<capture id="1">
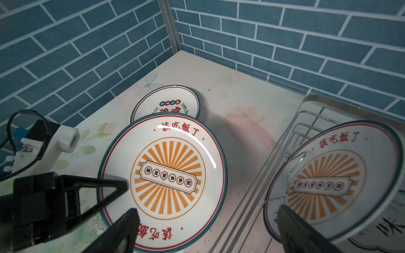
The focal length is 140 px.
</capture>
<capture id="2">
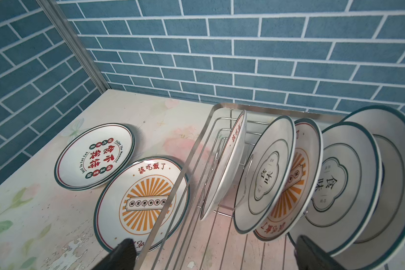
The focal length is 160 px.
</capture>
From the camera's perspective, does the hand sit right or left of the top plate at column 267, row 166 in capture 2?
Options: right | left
left

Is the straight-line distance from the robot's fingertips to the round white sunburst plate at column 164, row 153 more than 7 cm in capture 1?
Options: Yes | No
Yes

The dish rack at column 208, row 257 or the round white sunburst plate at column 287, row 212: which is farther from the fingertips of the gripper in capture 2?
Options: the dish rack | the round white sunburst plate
the dish rack

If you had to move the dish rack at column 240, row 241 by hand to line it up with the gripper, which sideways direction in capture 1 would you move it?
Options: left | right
left

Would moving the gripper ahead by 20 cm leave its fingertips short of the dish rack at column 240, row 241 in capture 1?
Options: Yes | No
No

